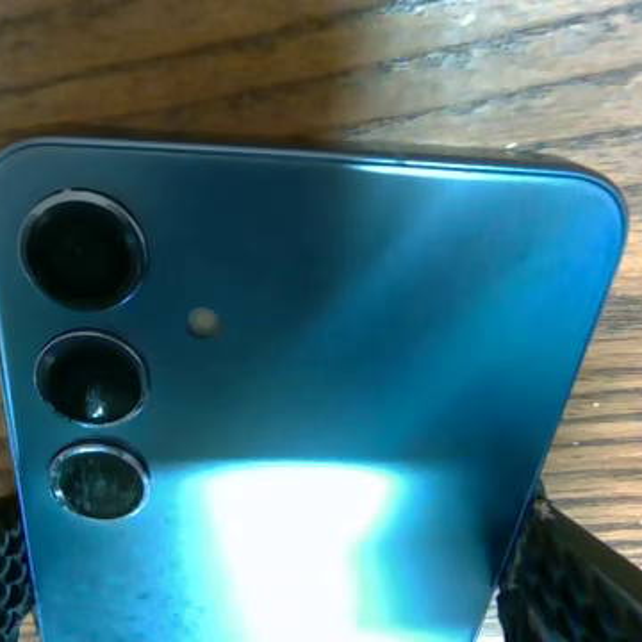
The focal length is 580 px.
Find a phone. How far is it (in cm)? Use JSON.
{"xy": [296, 318], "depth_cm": 7.2}
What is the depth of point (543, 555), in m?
0.083
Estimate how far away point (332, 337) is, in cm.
7.3
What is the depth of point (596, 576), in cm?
7.0
